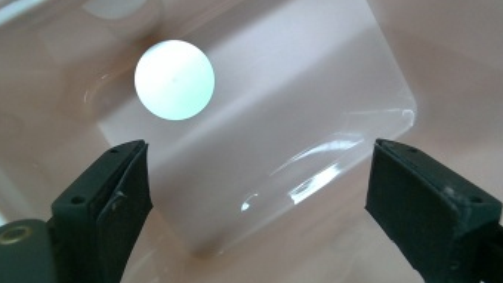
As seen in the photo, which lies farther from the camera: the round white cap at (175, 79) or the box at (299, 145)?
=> The box sits farther back.
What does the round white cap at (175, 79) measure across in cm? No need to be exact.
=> The round white cap at (175, 79): about 4 cm.
